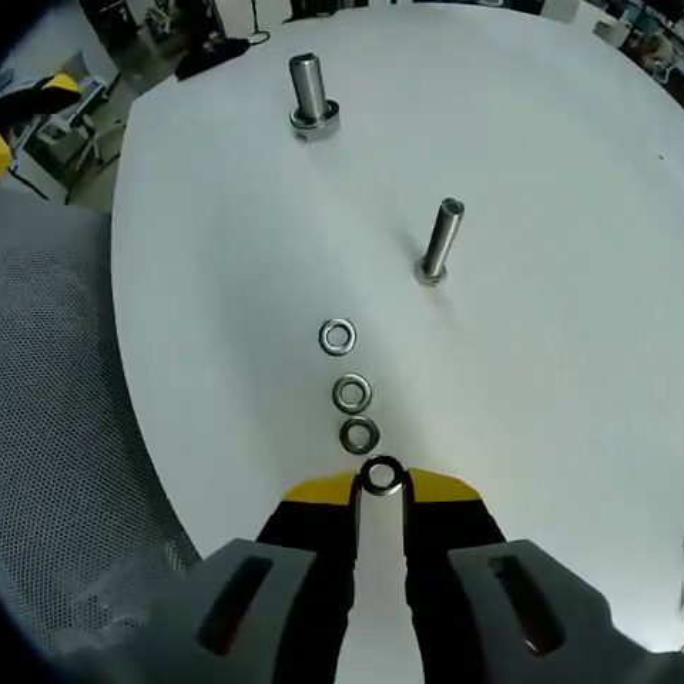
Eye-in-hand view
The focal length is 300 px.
What's the washer located at (x=348, y=381)'s width (m)?
Answer: 0.02 m
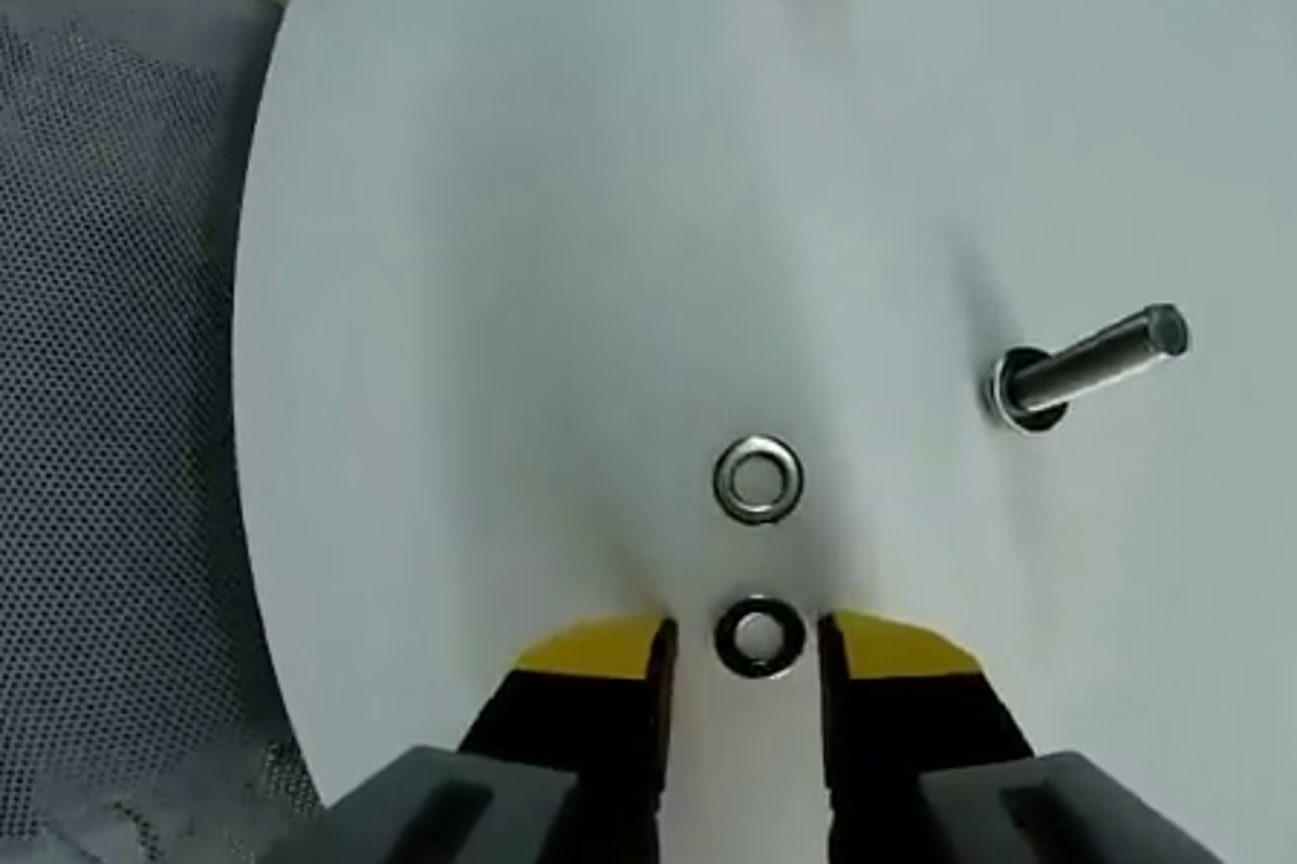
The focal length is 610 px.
What's the silver washer located at (x=755, y=449)'s width (m)?
Answer: 0.02 m
